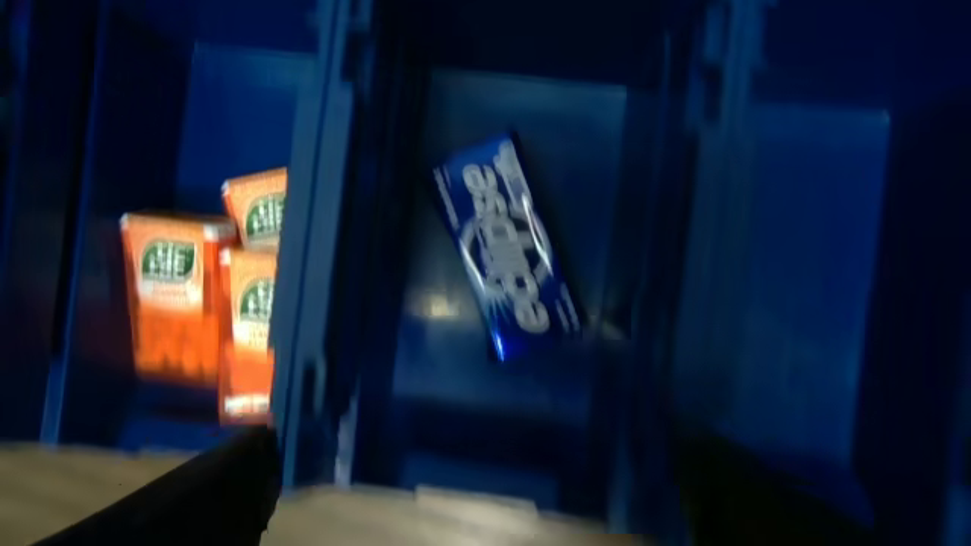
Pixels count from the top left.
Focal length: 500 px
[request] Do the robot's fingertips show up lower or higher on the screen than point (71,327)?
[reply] Lower.
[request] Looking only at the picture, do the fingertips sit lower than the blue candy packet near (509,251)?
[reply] Yes.
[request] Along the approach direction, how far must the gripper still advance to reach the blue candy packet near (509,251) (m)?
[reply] Roughly 0.093 m.
